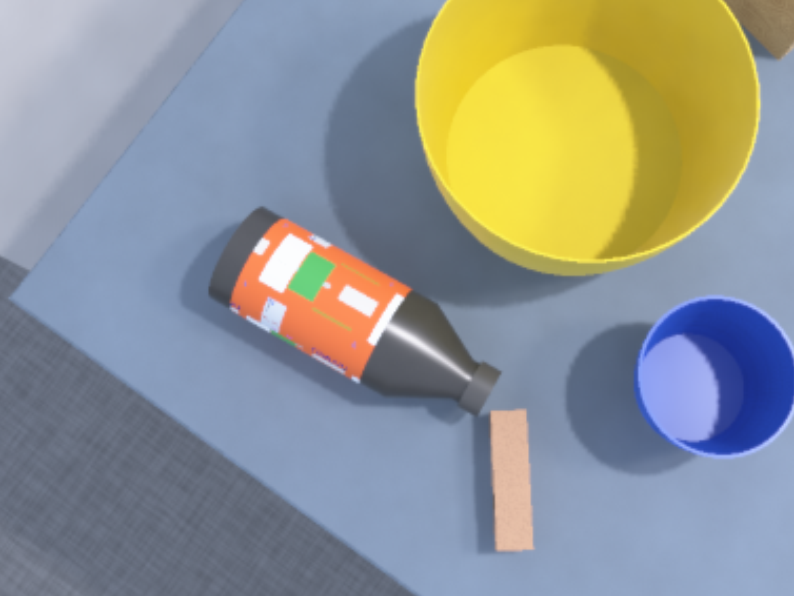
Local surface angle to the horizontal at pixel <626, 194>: 0 degrees
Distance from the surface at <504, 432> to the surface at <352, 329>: 10.8 centimetres
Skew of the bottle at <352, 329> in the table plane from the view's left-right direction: 30 degrees
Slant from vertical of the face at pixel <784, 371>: 6 degrees
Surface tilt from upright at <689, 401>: 90 degrees
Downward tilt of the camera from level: 80 degrees
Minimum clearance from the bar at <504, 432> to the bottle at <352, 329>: 0.5 centimetres
